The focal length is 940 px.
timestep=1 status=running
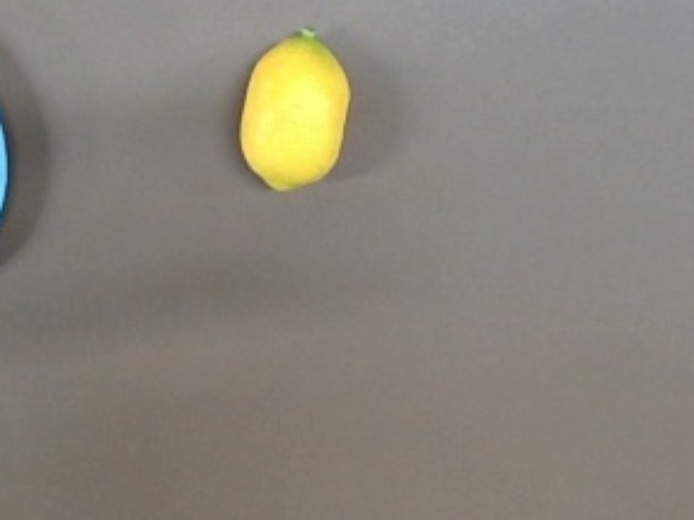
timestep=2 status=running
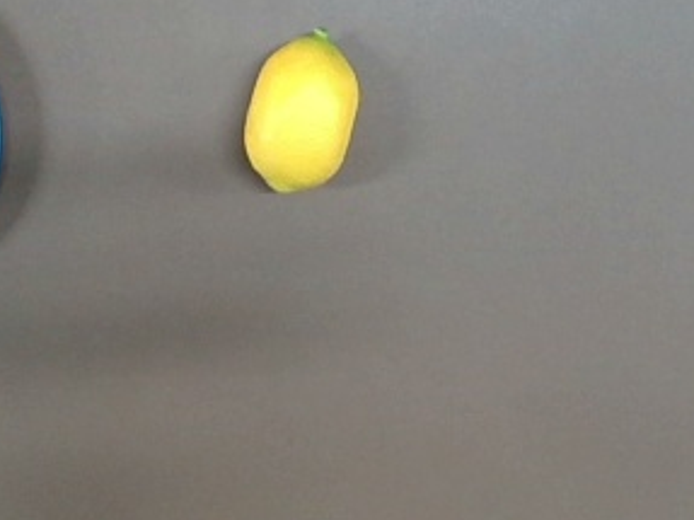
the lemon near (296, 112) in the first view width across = 59 millimeters.
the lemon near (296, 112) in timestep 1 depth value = 517 millimeters.
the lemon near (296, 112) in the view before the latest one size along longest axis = 91 millimeters.
